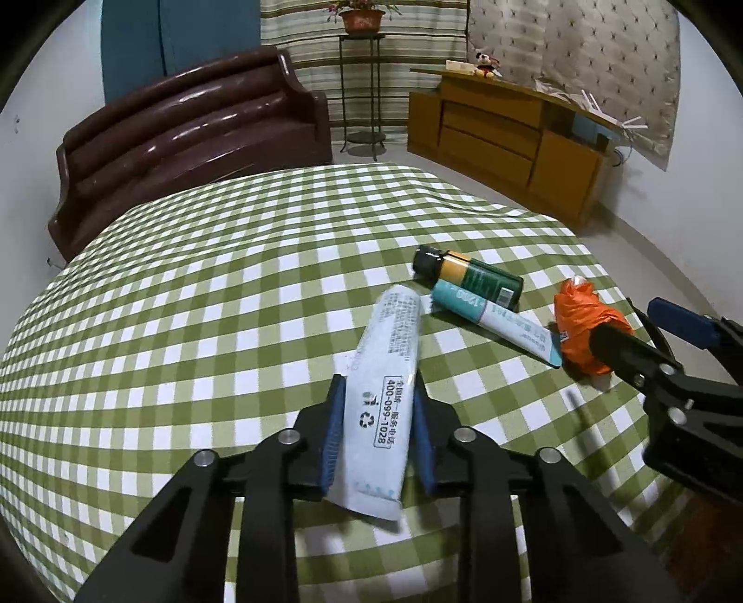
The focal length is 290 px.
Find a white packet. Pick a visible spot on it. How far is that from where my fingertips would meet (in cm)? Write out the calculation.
Where the fingertips would meet: at (376, 385), depth ≈ 13.1 cm
White packet: at (377, 415), depth ≈ 10.2 cm
Ahead = object depth - fingertip depth = 10.2 - 13.1 = -2.9 cm
Right of the fingertips ≈ 0.1 cm
Down from the fingertips ≈ 0.4 cm
Total distance = √(ahead² + right² + down²) = √((-2.9)² + 0.1² + 0.4²) = 2.9 cm
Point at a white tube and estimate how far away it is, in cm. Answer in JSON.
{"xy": [530, 336], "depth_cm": 14.3}
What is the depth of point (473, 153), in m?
1.35
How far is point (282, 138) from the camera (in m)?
1.30
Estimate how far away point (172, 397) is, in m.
0.12
